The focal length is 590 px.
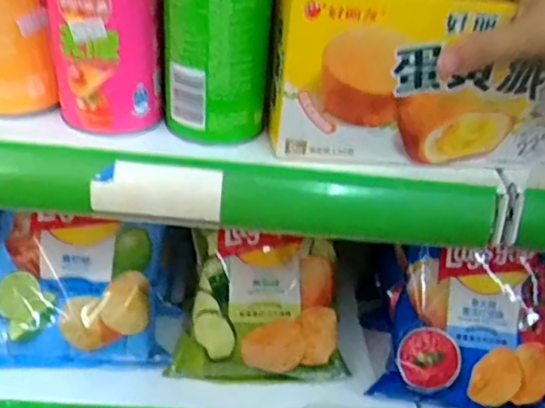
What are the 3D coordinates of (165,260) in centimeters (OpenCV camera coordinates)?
(-10.8, 5.7, 59.3)

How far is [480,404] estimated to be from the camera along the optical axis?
1.675 ft

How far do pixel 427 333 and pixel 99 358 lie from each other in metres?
0.292

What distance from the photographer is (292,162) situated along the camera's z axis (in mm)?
377

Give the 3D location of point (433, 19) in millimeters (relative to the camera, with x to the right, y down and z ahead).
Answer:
(93, -106, 336)

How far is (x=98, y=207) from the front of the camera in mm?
370

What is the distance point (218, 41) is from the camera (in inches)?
13.70

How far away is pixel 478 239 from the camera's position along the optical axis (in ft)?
1.266

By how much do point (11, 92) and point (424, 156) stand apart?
0.272 m

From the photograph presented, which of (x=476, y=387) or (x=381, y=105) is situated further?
(x=476, y=387)

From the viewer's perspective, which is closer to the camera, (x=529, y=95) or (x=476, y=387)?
(x=529, y=95)

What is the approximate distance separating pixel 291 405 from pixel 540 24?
0.363 m

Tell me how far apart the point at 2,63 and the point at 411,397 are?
1.377 ft

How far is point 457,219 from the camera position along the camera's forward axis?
38.1 cm

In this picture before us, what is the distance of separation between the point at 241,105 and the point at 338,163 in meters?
0.073

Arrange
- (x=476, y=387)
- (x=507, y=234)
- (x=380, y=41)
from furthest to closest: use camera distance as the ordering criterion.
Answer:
(x=476, y=387), (x=507, y=234), (x=380, y=41)

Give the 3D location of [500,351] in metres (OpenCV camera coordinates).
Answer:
(0.196, 0.127, 0.496)

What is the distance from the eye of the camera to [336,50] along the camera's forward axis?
1.131 ft

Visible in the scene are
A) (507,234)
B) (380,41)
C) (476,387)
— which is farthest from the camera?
(476,387)

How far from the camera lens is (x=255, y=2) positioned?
34.3 centimetres

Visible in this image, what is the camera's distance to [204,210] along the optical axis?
373 mm

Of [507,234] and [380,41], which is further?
[507,234]

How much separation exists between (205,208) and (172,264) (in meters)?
0.250
